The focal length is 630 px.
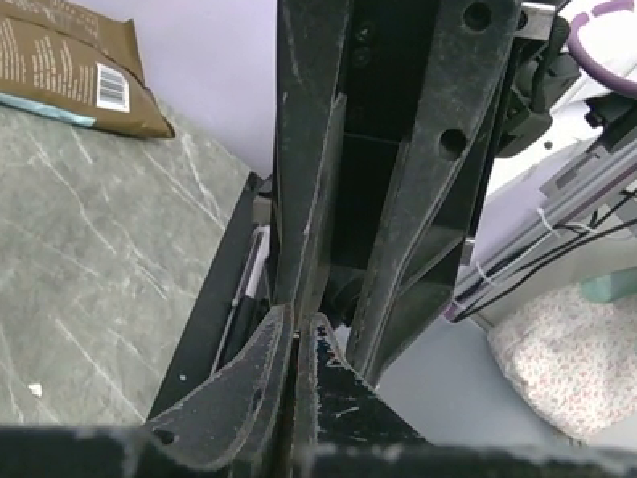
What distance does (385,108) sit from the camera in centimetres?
19.0

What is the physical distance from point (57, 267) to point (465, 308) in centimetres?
56.4

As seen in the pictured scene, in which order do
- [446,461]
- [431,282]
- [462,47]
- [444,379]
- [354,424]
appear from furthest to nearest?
1. [444,379]
2. [431,282]
3. [462,47]
4. [354,424]
5. [446,461]

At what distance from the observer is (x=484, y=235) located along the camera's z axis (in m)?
0.826

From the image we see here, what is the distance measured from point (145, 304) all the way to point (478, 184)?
366 millimetres

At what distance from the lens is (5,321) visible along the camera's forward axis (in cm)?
40.3

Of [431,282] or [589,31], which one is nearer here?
[431,282]

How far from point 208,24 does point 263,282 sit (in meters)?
0.320

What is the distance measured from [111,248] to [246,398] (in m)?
0.450

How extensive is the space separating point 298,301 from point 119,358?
319 millimetres

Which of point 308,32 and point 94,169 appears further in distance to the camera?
point 94,169

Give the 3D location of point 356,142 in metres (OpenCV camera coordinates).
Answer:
(0.012, -0.030, 0.197)

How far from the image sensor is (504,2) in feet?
0.532

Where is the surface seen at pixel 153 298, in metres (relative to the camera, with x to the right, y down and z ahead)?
(-0.133, 0.048, 0.508)

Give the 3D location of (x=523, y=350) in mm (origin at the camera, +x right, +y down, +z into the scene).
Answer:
(277, 150, 844)

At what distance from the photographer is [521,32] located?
180 mm

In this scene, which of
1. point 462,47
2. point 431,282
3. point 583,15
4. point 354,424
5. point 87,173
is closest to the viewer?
point 354,424

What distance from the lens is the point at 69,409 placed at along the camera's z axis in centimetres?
39.3

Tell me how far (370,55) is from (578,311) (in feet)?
2.415

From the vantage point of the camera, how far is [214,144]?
2.448ft

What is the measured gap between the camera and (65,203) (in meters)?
0.511

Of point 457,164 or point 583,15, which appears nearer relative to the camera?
point 457,164

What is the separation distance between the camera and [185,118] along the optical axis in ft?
2.427
